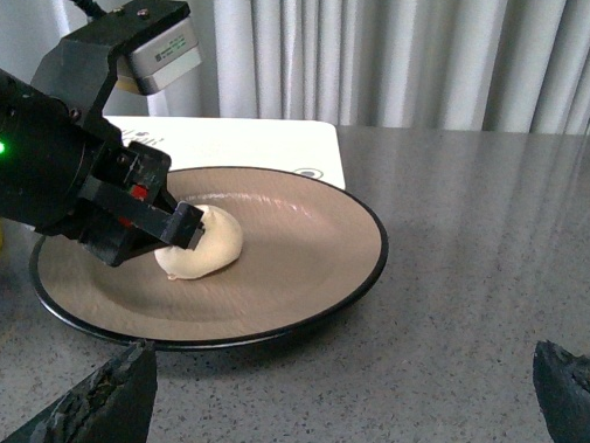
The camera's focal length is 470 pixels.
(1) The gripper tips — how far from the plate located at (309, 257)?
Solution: ~0.222 metres.
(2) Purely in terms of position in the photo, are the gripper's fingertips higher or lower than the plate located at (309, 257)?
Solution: Lower.
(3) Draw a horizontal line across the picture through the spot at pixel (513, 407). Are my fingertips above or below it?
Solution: Above.
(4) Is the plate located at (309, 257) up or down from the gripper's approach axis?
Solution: Down.
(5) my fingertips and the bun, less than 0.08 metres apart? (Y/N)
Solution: N.
